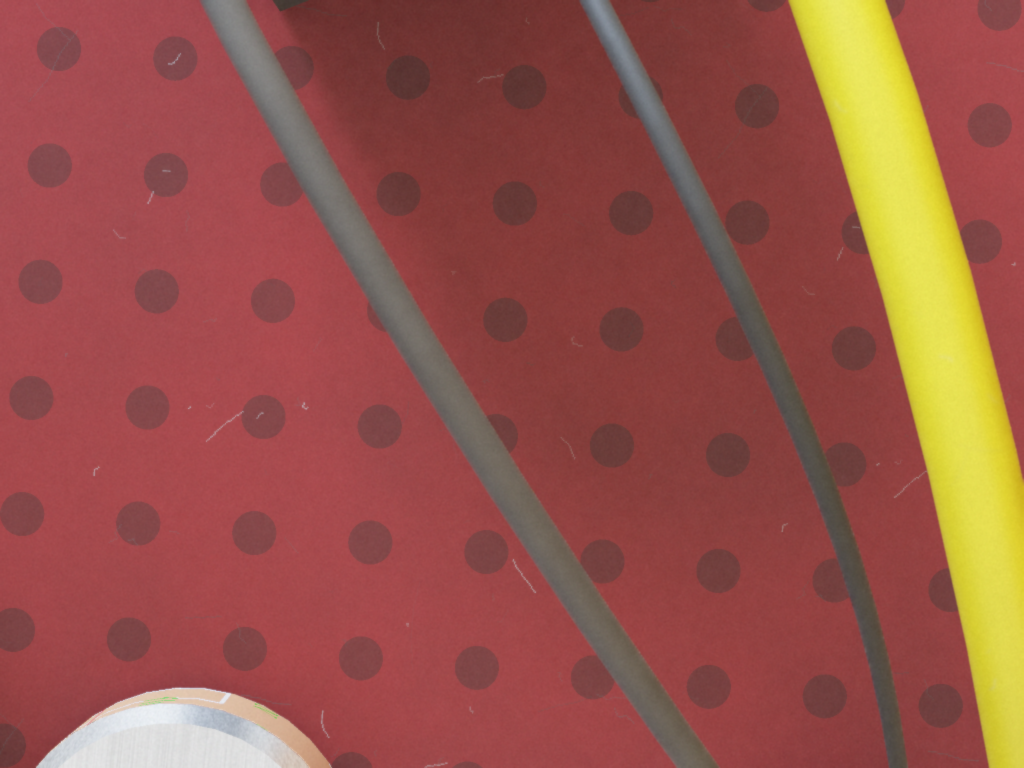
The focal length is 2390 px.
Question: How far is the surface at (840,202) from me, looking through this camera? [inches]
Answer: 23.6

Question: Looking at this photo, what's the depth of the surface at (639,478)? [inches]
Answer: 23.6

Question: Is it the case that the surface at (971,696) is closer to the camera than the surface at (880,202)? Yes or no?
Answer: no

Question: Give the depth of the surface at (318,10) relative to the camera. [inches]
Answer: 23.5

